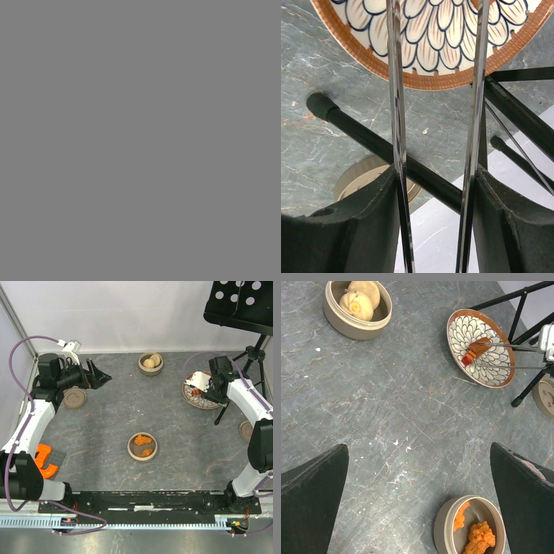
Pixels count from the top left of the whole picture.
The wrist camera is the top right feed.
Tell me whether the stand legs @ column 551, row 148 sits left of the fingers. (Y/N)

N

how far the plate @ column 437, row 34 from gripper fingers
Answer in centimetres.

I estimate 11.9cm.

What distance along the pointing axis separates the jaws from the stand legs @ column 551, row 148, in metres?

0.029m.

